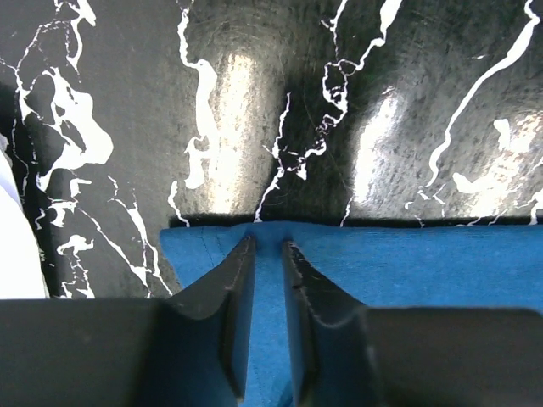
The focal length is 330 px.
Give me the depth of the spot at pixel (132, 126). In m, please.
0.134 m
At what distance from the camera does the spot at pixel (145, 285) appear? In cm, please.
17.5 cm
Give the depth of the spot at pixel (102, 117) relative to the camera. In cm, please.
13.3 cm
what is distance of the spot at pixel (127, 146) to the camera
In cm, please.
13.8 cm
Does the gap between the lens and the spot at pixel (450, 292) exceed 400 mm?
No
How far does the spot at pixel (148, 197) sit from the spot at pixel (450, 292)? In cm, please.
14.4 cm
